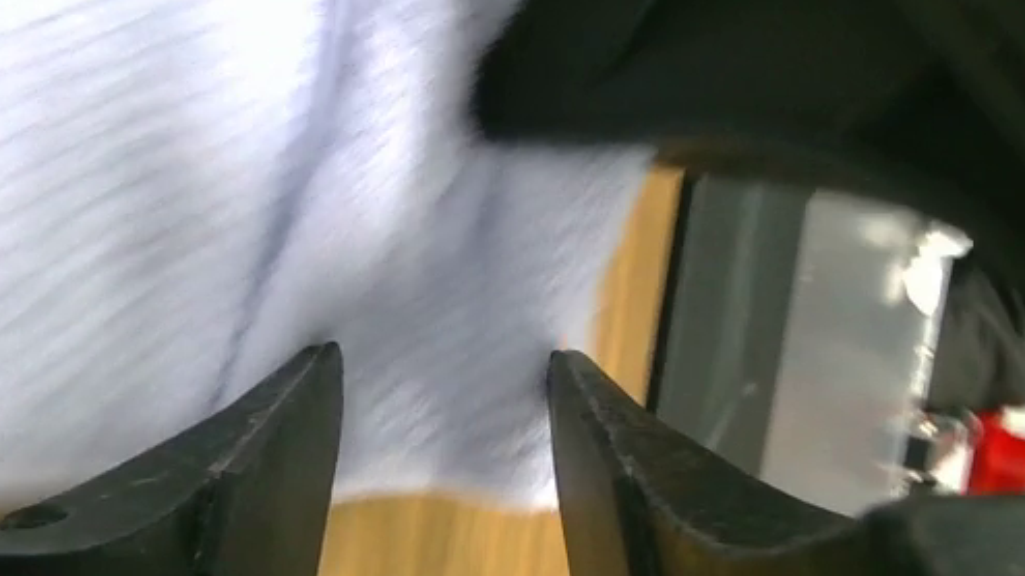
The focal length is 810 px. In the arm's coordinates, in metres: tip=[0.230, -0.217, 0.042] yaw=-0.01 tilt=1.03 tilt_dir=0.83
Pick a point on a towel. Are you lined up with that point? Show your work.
Towel: pixel (148, 30)
Going straight down, the gripper lands at: (344, 335)
Offset right in the picture ≈ -0.037 m
Offset up in the picture ≈ 0.059 m
Picture right, in the arm's axes = (cos(yaw), sin(yaw)) = (cos(-0.01), sin(-0.01)) = (1.000, -0.010)
Picture up, in the arm's axes = (-sin(yaw), cos(yaw)) = (0.010, 1.000)
Move = offset right × picture right + offset up × picture up = -0.037 × (1.000, -0.010) + 0.059 × (0.010, 1.000) = (-0.036, 0.059) m
Goal = tip + move = (0.230, -0.217) + (-0.036, 0.059) = (0.194, -0.158) m
Distance to move = √((-0.036)² + 0.059²) = 0.069 m
Lined up (within 0.02 m)? 0.069 ≥ 0.02, so no
